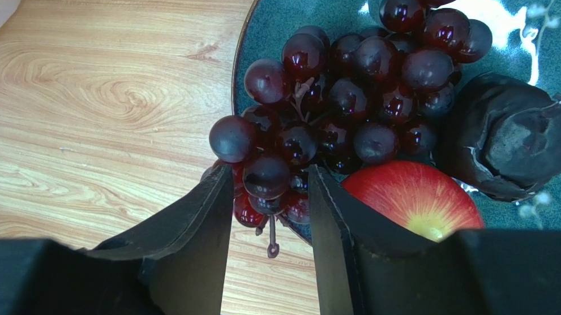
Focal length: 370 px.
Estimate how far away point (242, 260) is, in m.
0.27
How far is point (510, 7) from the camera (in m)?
0.18
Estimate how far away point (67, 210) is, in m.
0.30
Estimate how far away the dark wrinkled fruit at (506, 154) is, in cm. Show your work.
Real span ≈ 5.0 cm
Edge pixels: (488, 194), (538, 88)
Apparent span = √((538 − 488)² + (194 − 88)²) = 117 px
Distance from the camera = focal length × real span ÷ apparent span = 370 × 5.0 ÷ 117 = 15.8 cm
